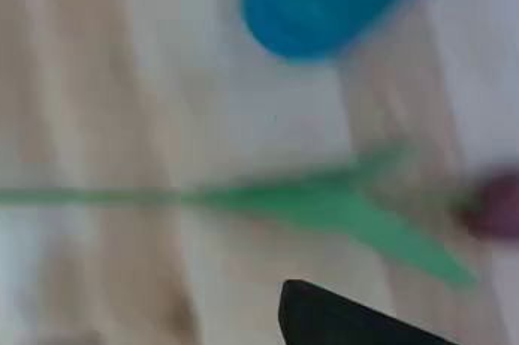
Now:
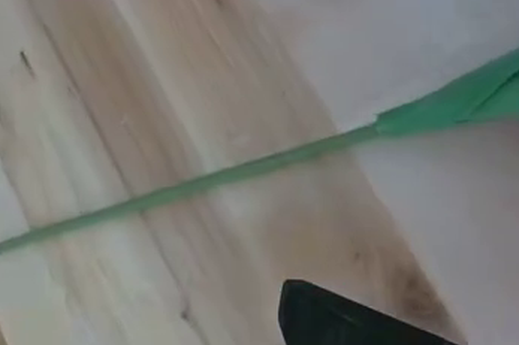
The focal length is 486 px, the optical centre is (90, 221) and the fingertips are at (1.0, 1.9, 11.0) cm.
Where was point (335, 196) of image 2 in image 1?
[153, 234]
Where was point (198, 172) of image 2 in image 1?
[59, 184]
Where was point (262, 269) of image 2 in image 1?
[86, 273]
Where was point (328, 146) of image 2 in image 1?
[164, 199]
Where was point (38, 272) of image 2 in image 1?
out of view
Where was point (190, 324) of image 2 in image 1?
[19, 302]
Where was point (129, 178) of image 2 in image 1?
[1, 172]
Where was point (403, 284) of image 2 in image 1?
[177, 306]
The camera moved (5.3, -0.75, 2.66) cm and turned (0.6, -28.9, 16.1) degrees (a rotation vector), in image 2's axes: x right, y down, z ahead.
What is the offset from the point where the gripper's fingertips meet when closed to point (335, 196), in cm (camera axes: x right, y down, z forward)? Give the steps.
In image 1: (153, 234)
Lens distortion: small
Corrected for the turn = (153, 234) rotated by (-0.6, 28.9, -16.1) degrees = (445, 180)
Shift in x = 445 - 335 = 110 px
Pixels from centre = 445 - 90 = 355 px
Depth = (focal length × move right - pixels from centre × move ahead) / shift = (486 × 5.3 - 355 × 2.66) / 110 = (2575.8 - 944.3) / 110 = 1631.5 / 110 = 14.8 cm
Right of the camera = (x - centre x) × depth / focal length = (335 - 90) × 14.8 / 486 = 7.5 cm
Down from the camera = (y - centre y) × depth / focal length = (196 - 221) × 14.8 / 486 = -0.8 cm
Offset = (right, down, depth) - fingertips = (7.5, -0.8, 14.8) - (1.0, 1.9, 11.0) = (6.5, -2.7, 3.8) cm
Between the fingers? no
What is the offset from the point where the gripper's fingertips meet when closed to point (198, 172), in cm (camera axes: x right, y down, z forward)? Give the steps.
In image 1: (59, 184)
Lens distortion: small
Corrected for the turn = (59, 184) rotated by (-0.6, 28.9, -16.1) degrees = (306, 160)
Shift in x = 306 - 198 = 108 px
Pixels from centre = 306 - 90 = 216 px
Depth = (focal length × move right - pixels from centre × move ahead) / shift = (486 × 5.3 - 216 × 2.66) / 108 = (2575.8 - 574.56) / 108 = 2001.24 / 108 = 18.5 cm
Right of the camera = (x - centre x) × depth / focal length = (198 - 90) × 18.5 / 486 = 4.1 cm
Down from the camera = (y - centre y) × depth / focal length = (172 - 221) × 18.5 / 486 = -1.9 cm
Offset = (right, down, depth) - fingertips = (4.1, -1.9, 18.5) - (1.0, 1.9, 11.0) = (3.1, -3.8, 7.5) cm
Between the fingers? no
